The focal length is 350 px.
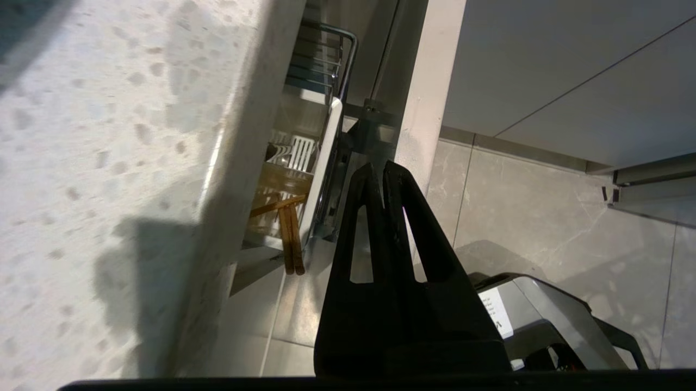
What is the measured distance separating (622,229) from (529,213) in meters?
0.268

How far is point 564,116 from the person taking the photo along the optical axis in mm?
693

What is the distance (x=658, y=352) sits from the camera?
3.062ft

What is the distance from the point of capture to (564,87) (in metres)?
0.590

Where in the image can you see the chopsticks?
(290, 233)

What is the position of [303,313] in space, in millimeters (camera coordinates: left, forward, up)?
(106, 896, -284)

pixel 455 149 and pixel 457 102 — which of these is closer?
pixel 457 102

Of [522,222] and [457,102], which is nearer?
[457,102]

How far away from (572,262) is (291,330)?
77.4cm

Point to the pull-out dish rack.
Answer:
[326,108]

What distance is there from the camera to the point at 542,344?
682 mm

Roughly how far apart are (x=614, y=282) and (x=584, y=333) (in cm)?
37.6

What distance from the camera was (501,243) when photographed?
3.091 feet

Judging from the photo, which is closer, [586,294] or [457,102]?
[457,102]

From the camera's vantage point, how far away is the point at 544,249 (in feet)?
3.103

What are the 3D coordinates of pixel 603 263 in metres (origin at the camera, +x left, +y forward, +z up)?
(-0.707, 0.947, -0.167)

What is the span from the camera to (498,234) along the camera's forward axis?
944 millimetres

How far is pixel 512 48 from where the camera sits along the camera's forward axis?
0.507m

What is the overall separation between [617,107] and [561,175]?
14.59 inches
